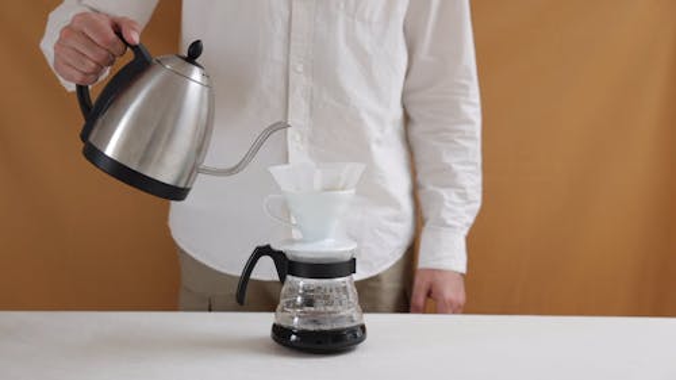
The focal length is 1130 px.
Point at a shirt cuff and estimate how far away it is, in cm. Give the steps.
Position in the image: (442, 249)
Edge pixels: (421, 241), (465, 258)
Apparent size = sqrt((465 - 421)^2 + (258 - 241)^2) = 47 px
Actual size: about 7.5 cm
Depth = focal length * actual size / apparent size = 1130 * 7.5 / 47 = 180.3 cm
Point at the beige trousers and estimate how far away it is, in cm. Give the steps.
Position in the image: (268, 294)
Edge pixels: (181, 288), (411, 286)
Apparent size = sqrt((411 - 181)^2 + (288 - 286)^2) = 230 px
Actual size: about 35.3 cm
Depth = focal length * actual size / apparent size = 1130 * 35.3 / 230 = 173.4 cm
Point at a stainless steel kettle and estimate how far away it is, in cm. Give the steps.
Position in the image: (156, 123)
Edge pixels: (80, 104), (258, 148)
Apparent size = sqrt((258 - 80)^2 + (148 - 104)^2) = 183 px
Actual size: about 22.1 cm
Depth = focal length * actual size / apparent size = 1130 * 22.1 / 183 = 136.5 cm
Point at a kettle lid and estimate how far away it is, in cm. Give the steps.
Position in the image: (187, 64)
Edge pixels: (158, 57), (208, 77)
Apparent size = sqrt((208 - 158)^2 + (77 - 57)^2) = 54 px
Actual size: about 6.5 cm
Depth = focal length * actual size / apparent size = 1130 * 6.5 / 54 = 136.0 cm
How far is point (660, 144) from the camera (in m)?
2.104
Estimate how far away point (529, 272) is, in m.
2.129
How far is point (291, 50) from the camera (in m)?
1.653
